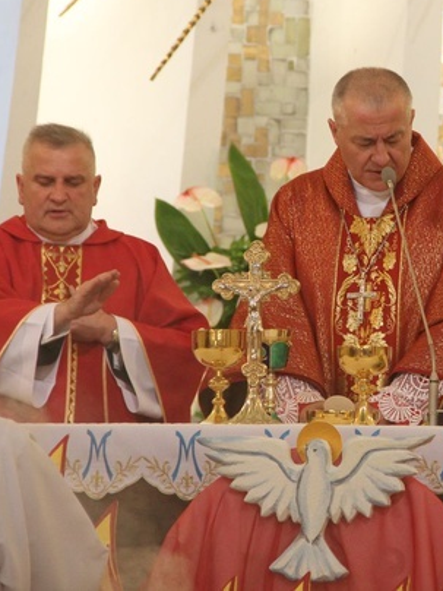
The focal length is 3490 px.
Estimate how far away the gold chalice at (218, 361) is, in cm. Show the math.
Edges: (217, 328), (217, 424)
True size: about 23.1 cm
Size in the image = 424 - 328 = 96 px
Depth = focal length * true size / size in the image = 3490 * 23.1 / 96 = 839.8 cm
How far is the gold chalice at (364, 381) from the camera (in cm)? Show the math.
Edges: (369, 342), (369, 425)
True size: about 19.9 cm
Size in the image = 425 - 342 = 83 px
Depth = focal length * true size / size in the image = 3490 * 19.9 / 83 = 836.8 cm
